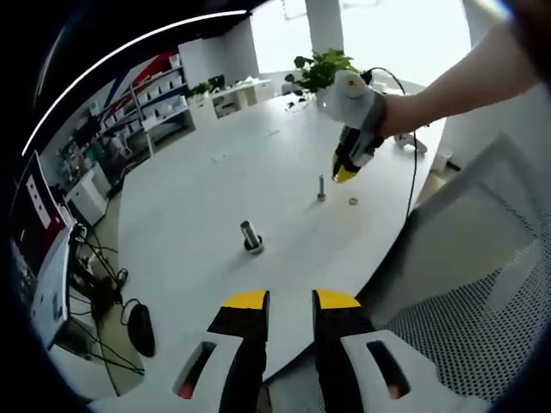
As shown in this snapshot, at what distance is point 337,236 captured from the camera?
1.069ft

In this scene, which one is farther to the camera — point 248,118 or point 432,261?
point 248,118

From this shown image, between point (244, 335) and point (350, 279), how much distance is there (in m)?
0.242

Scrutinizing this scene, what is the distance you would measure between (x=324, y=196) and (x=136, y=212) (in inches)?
24.29

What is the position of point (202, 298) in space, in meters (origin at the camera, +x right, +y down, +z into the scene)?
(-0.148, 0.156, 0.269)

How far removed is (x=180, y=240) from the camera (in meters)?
0.367

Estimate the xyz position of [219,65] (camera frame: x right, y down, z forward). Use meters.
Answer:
(-1.895, -4.015, 3.631)

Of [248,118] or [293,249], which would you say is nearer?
[293,249]

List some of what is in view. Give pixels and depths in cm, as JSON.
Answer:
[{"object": "potted plant", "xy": [320, 69], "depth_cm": 73.4}]

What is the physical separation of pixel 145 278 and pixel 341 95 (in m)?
0.506

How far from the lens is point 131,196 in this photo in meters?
0.563

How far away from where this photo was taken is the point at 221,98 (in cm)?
340.5

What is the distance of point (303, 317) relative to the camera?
0.235 meters

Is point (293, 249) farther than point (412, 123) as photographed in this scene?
Yes

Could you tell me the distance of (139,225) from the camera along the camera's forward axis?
0.427 m

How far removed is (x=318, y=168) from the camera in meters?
0.479

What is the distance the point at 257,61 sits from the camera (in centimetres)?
316.3

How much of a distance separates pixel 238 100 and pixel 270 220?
3.373 meters
